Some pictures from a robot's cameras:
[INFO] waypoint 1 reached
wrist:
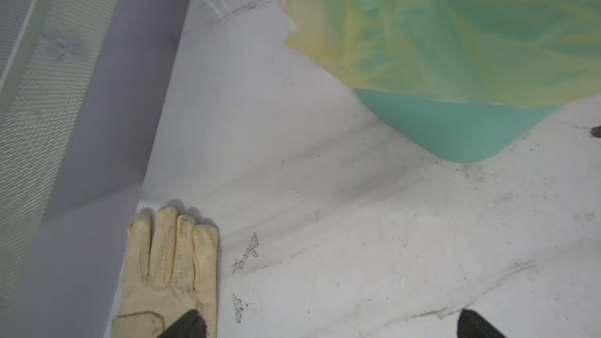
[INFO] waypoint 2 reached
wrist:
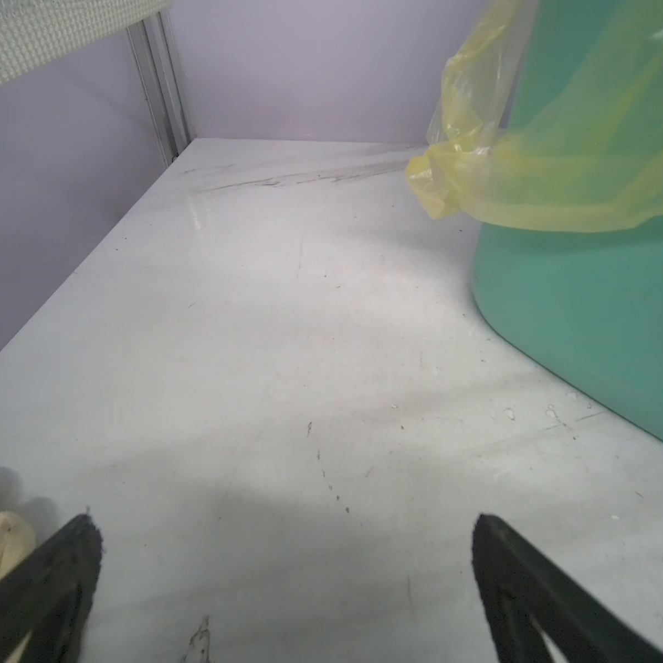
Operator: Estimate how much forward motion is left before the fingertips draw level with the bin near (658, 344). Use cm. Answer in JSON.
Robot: {"value_cm": 6.0}
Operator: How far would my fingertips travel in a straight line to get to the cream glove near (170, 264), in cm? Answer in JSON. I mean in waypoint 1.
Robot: {"value_cm": 27.7}
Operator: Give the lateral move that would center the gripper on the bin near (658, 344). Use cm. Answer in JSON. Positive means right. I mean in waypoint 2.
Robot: {"right_cm": 14.1}
